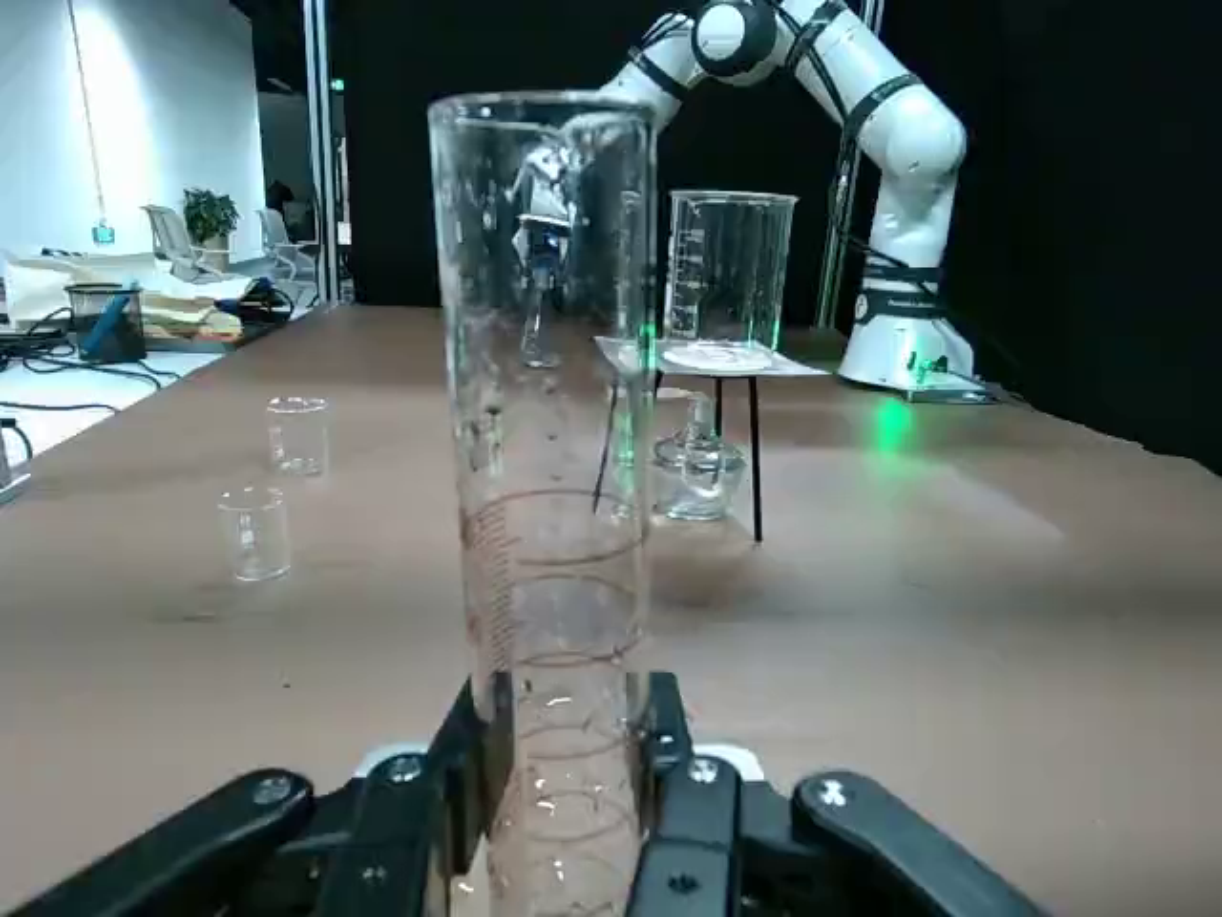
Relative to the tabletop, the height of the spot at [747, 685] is 0.00 meters.
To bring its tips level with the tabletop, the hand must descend 0.13 meters.
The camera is 0.23 meters above the tabletop.
